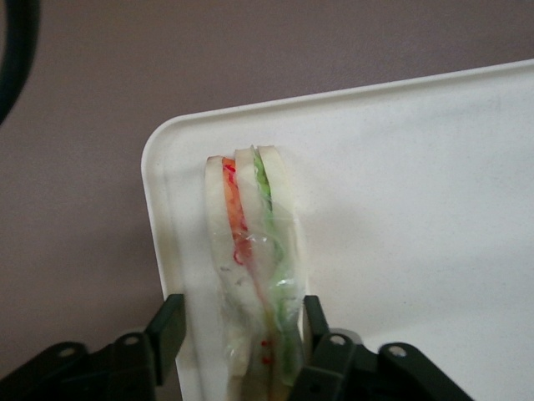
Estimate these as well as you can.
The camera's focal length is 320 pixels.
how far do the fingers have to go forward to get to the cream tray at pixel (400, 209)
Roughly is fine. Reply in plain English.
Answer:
The gripper's remaining advance to be level with the cream tray at pixel (400, 209) is 2 in.
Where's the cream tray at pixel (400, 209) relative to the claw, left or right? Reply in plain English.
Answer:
To line up with the cream tray at pixel (400, 209), the gripper must shift right.
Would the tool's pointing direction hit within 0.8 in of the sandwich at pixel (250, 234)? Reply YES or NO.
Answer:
NO.
